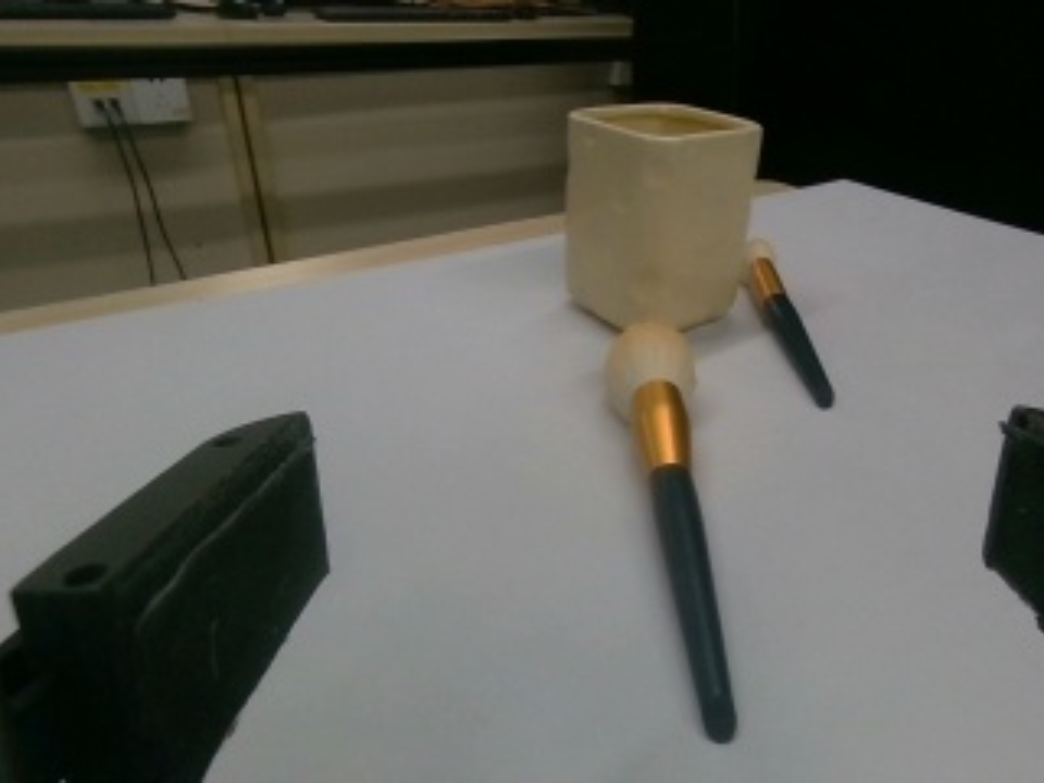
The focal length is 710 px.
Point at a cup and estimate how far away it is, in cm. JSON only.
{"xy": [663, 154], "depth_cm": 33.1}
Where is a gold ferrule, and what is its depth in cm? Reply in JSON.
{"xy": [657, 402], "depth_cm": 28.3}
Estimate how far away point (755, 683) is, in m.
0.204
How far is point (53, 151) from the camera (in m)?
1.179
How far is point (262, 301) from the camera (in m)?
0.412
